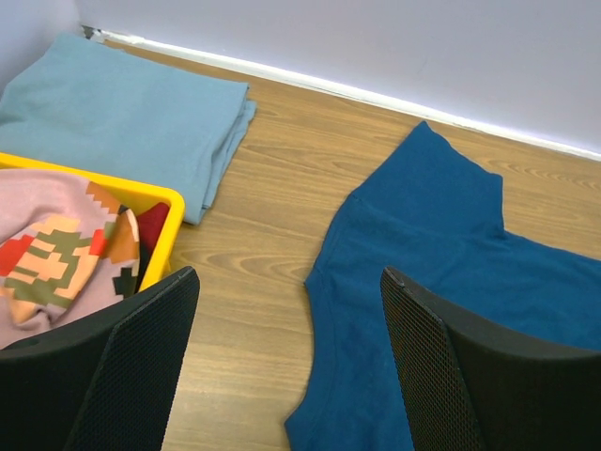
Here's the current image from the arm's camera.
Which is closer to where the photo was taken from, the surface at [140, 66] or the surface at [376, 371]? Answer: The surface at [376, 371]
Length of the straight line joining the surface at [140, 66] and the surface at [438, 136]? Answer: 439 mm
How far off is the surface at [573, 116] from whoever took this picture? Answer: 603 mm
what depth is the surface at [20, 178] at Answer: 293 mm
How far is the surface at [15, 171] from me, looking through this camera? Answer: 296 mm
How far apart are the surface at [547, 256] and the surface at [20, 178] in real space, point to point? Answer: 600 mm
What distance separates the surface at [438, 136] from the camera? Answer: 566 mm
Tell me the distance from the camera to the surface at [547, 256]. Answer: 495 mm
